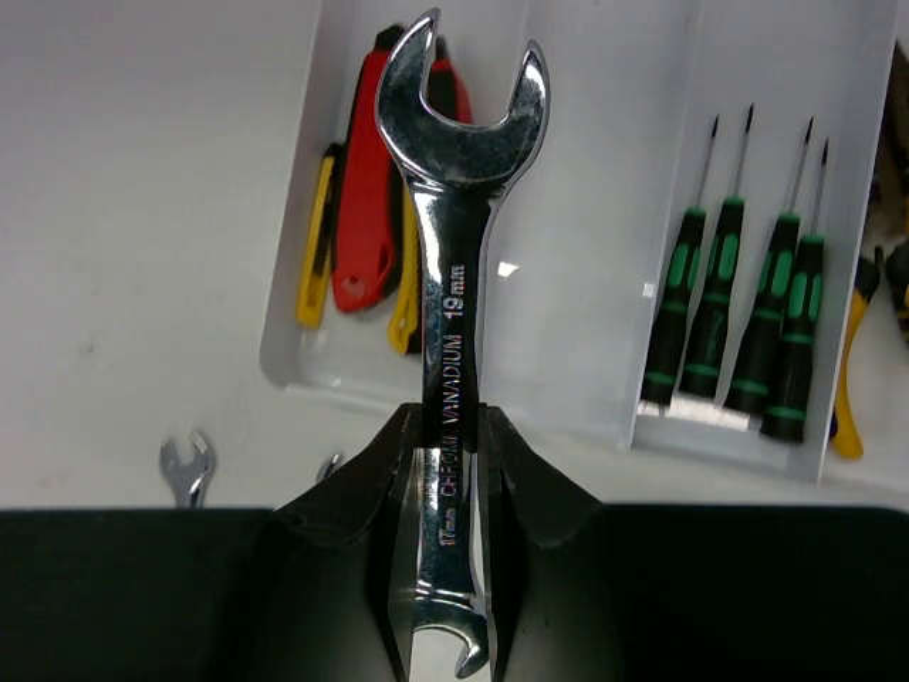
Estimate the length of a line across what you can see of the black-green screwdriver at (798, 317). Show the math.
Real span ≈ 14.1 cm
Opposite edges: (781, 439), (823, 149)
Span in the image = √((823 - 781)² + (439 - 149)²) = 293 px
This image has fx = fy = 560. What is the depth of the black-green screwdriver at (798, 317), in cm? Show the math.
Distance from the camera = focal length × real span / span in the image = 560 × 14.1 / 293 = 26.9 cm
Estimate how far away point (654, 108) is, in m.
0.28
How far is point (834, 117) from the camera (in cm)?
26.6
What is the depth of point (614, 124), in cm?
28.5
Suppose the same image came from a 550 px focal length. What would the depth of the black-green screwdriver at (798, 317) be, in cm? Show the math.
Distance from the camera = focal length × real span / span in the image = 550 × 14.1 / 293 = 26.5 cm
